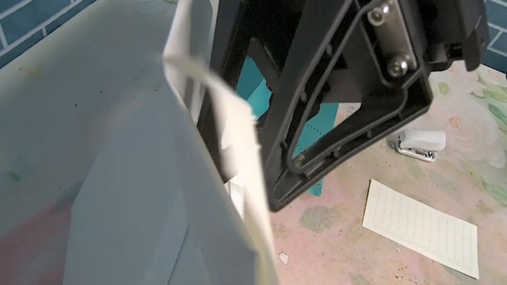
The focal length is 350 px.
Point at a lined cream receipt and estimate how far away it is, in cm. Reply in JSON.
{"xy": [407, 221], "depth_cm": 42.0}
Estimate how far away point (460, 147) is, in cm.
52.1
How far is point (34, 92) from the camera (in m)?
0.420
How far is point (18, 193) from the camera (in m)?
0.346
